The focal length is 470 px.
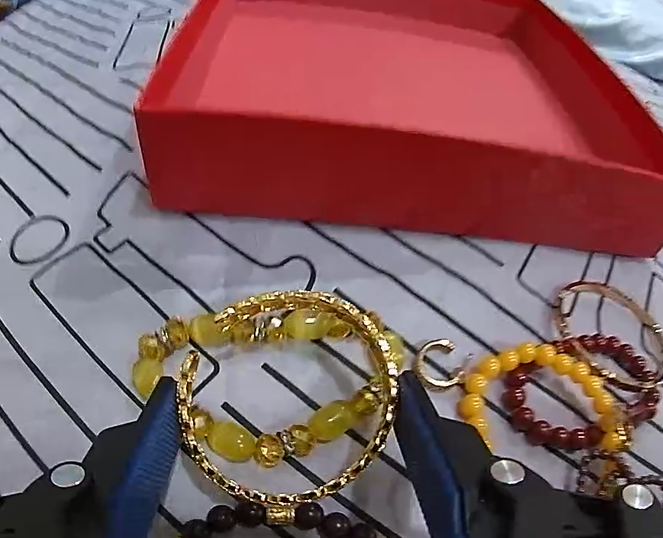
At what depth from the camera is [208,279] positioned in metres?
0.161

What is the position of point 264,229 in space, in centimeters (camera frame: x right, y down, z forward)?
(-2.6, -1.5, 17.8)

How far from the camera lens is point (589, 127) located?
25.4 centimetres

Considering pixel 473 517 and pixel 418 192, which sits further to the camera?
pixel 418 192

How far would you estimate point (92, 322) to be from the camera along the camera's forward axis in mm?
144

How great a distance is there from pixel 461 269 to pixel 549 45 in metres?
0.233

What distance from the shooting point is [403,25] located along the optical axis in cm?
32.1

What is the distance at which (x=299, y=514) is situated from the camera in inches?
4.51

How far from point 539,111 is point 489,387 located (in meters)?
0.203

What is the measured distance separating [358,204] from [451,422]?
3.82 inches

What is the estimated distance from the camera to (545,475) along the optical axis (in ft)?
0.441

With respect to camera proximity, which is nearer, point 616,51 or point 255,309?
point 255,309

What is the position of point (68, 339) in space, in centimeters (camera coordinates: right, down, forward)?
(-8.8, 2.4, 13.8)

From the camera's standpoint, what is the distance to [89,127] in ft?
0.672

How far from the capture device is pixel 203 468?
117 mm

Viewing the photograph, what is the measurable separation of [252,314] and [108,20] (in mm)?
283

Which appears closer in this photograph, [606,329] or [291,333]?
[291,333]
